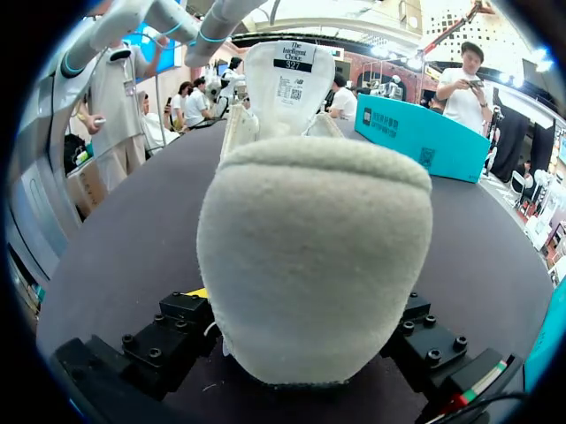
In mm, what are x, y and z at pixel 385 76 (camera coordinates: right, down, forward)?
(2863, -4530, 4175)

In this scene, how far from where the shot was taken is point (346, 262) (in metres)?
0.04

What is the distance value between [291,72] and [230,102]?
10.816 feet

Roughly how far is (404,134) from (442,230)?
23.3 centimetres

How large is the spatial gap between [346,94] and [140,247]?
2.41 metres

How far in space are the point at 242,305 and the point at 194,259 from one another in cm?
13.4

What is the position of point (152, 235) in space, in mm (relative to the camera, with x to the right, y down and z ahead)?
(-169, 21, 171)

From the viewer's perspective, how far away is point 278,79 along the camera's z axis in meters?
0.13

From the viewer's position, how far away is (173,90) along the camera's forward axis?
2484 millimetres

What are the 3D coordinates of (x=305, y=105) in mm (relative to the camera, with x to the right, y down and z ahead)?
(8, -93, 135)

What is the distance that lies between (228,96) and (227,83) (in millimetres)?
278

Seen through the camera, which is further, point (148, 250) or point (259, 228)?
point (148, 250)

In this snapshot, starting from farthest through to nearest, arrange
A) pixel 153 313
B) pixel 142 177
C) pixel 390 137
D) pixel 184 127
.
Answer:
pixel 184 127
pixel 390 137
pixel 142 177
pixel 153 313

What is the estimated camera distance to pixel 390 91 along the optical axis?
3.33m

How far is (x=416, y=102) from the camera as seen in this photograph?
418.3 cm

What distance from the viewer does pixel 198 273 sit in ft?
0.46

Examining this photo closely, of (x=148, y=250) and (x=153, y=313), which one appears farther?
(x=148, y=250)

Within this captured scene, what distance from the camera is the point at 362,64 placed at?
14.116 ft

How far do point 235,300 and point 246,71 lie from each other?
0.17 meters

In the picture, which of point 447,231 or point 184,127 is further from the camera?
point 184,127

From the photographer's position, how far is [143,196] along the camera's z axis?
0.24 meters

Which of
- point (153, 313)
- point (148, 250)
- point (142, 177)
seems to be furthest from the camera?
point (142, 177)

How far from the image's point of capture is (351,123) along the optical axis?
0.72 metres
